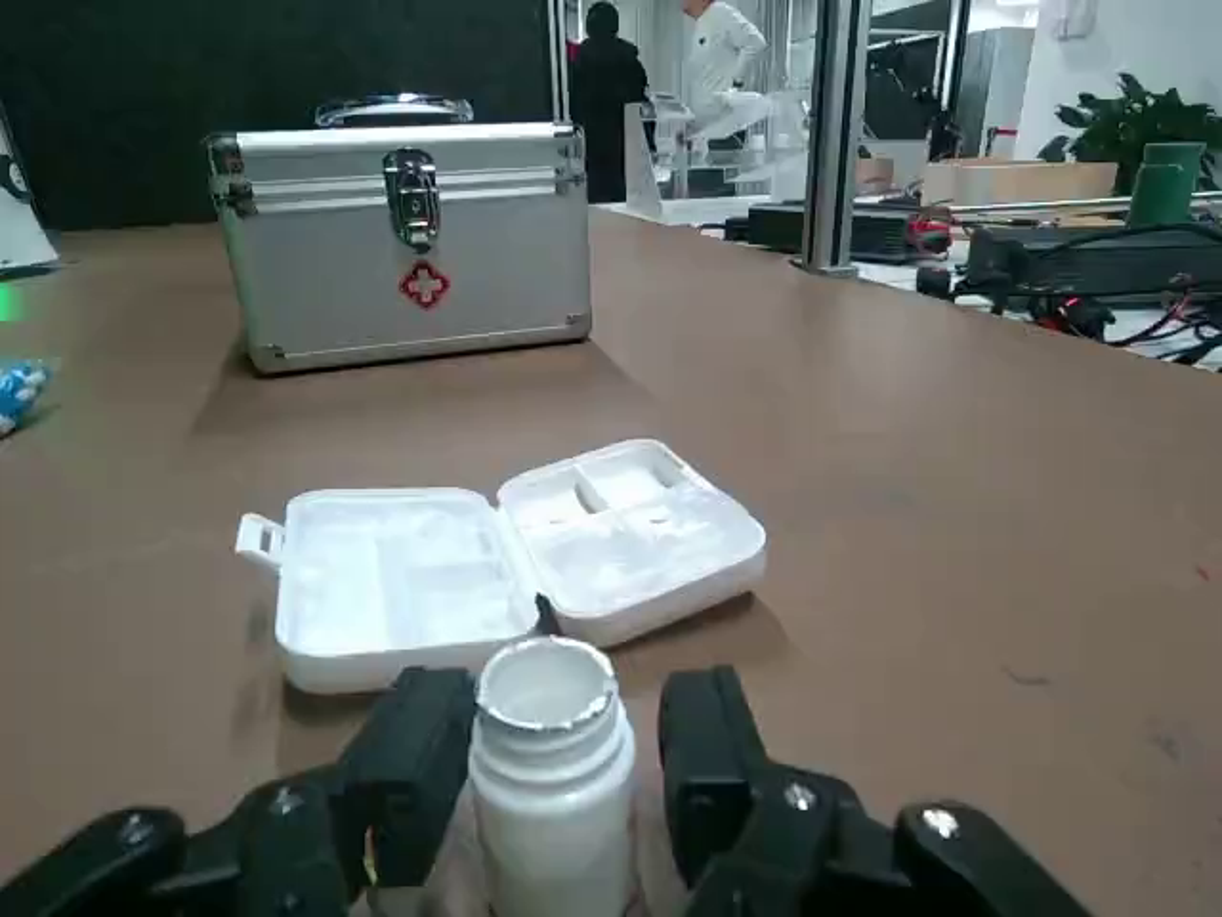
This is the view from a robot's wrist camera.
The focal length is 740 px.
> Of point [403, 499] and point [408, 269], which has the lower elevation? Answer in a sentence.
It's point [403, 499].
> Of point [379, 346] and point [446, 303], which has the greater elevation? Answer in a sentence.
Point [446, 303] is higher.
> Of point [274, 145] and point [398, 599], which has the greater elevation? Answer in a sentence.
Point [274, 145] is higher.
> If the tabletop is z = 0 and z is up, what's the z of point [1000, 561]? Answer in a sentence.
Its height is 0.0 centimeters.
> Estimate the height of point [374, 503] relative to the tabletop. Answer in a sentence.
Its height is 2.0 centimeters.
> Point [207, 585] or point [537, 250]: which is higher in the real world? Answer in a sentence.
Point [537, 250] is higher.
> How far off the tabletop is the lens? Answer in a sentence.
It's 15.0 centimeters up.
